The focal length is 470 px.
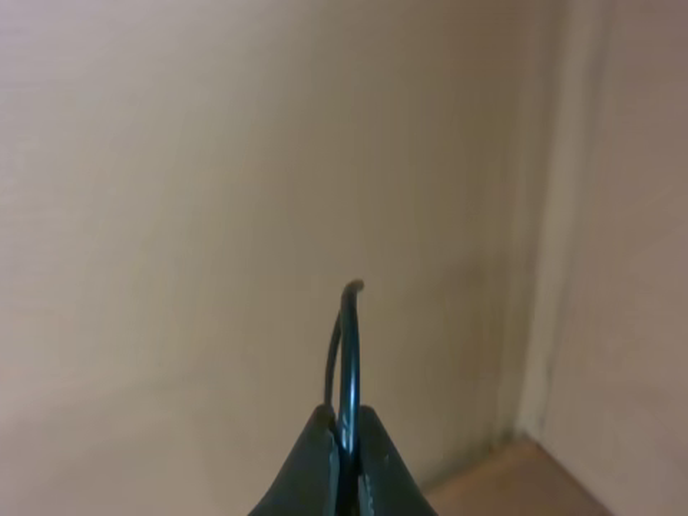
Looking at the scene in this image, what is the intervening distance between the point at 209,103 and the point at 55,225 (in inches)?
4.28

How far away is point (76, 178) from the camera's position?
0.823 feet

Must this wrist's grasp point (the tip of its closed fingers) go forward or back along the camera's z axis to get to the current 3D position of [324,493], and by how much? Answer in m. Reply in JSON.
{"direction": "back", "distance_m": 0.034}

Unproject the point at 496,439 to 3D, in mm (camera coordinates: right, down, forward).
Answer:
(174, 206, 526)

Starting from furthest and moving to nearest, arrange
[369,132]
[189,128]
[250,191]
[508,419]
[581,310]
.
[508,419]
[581,310]
[369,132]
[250,191]
[189,128]

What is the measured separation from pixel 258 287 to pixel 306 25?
16.9cm

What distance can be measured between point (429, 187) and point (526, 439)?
1.139 feet

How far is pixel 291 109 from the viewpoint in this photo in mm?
289

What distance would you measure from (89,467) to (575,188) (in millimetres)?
427

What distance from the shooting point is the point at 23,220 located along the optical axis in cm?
24.7

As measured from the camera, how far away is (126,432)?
0.314 meters

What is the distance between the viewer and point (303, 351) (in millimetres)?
355

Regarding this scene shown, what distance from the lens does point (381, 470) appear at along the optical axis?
0.065 metres

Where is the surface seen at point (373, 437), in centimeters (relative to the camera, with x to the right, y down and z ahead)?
(0.5, 2.9, 7.5)

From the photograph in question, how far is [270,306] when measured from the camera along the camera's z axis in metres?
0.328

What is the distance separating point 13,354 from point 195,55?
20.0 centimetres

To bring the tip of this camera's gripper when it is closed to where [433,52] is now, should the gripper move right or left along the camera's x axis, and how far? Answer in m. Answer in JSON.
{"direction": "right", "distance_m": 0.061}

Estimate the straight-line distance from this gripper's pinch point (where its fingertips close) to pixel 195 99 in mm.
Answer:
226

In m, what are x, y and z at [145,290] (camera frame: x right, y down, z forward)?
(-0.122, 0.020, 0.287)

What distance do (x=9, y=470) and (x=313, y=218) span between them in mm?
248

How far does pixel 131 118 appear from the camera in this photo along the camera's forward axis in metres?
0.252

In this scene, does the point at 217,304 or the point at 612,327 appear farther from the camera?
the point at 612,327

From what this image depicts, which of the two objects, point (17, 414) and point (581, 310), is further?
point (581, 310)

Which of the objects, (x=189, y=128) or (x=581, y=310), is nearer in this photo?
(x=189, y=128)

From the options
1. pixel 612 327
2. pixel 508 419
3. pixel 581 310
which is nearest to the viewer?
pixel 612 327

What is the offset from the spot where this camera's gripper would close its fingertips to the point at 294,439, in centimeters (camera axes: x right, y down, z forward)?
(-4.1, 11.7, 29.3)

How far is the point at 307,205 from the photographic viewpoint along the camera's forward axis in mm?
315
